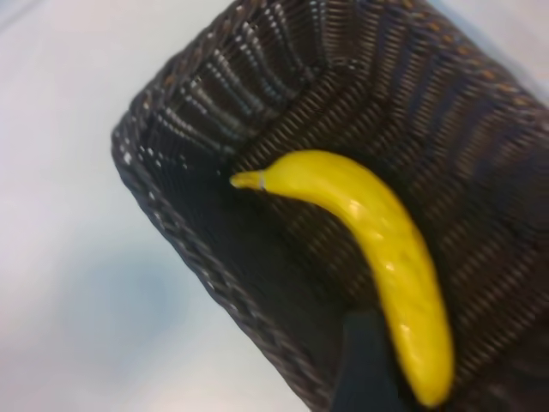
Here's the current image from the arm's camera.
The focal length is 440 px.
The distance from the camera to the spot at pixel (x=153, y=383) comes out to 313 mm.
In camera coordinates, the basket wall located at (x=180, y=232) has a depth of 245 mm.
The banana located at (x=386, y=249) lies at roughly 275 mm from the camera.
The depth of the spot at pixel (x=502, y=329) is 292 mm.
